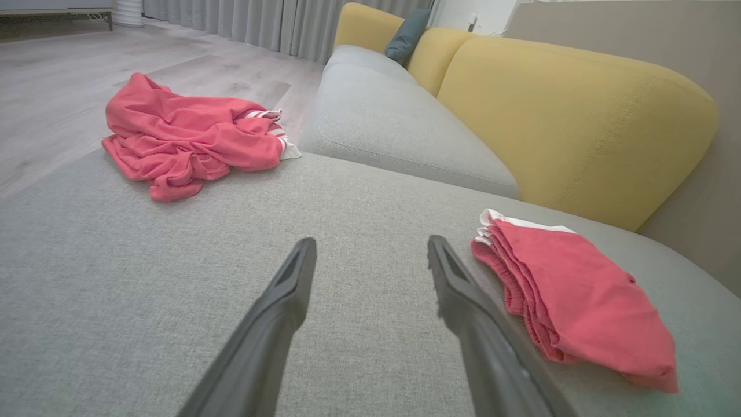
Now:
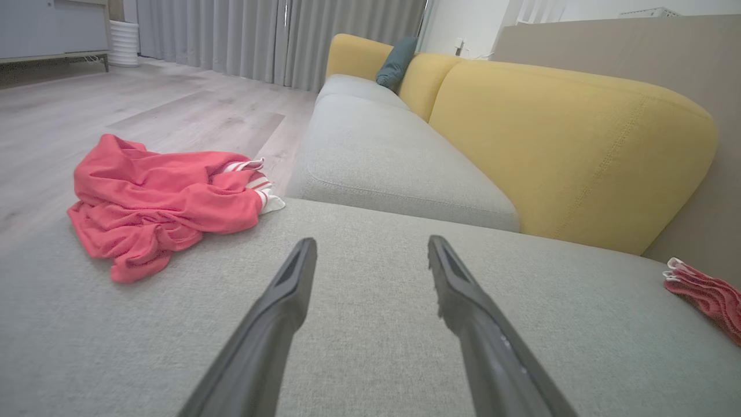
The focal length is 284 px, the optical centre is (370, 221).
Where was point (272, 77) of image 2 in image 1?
[278, 45]
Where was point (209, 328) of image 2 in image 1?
[242, 240]
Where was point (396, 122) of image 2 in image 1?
[405, 93]
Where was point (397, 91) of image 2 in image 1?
[406, 65]
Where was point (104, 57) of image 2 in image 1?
[108, 15]
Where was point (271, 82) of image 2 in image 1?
[277, 50]
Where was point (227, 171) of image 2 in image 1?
[249, 117]
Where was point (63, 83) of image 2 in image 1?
[67, 39]
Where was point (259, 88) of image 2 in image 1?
[264, 56]
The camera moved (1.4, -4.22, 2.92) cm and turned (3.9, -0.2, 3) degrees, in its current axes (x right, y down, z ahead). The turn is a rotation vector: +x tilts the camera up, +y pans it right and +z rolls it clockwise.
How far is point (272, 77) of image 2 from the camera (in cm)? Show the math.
In image 1: (278, 45)
Lens distortion: small
Corrected for the turn = (278, 45) rotated by (-3.9, 0.2, -3) degrees = (274, 76)
Disparity in x = 274 - 272 = 2 px, too small to triangulate
Estimated depth: about 336.5 cm
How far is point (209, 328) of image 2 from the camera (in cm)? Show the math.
In image 1: (242, 240)
Lens distortion: small
Corrected for the turn = (242, 240) rotated by (-3.9, 0.2, -3) degrees = (244, 266)
Disparity in y = 266 - 328 = -62 px
Pixels from centre = 266 - 221 = 45 px
Depth = (focal length * move down - pixels from centre * move ahead) / disparity = (284 * (-4.22) - 45 * 2.92) / (-62) = (-1198.48 - 131.4) / (-62) = -1329.88 / (-62) = 21.4 cm
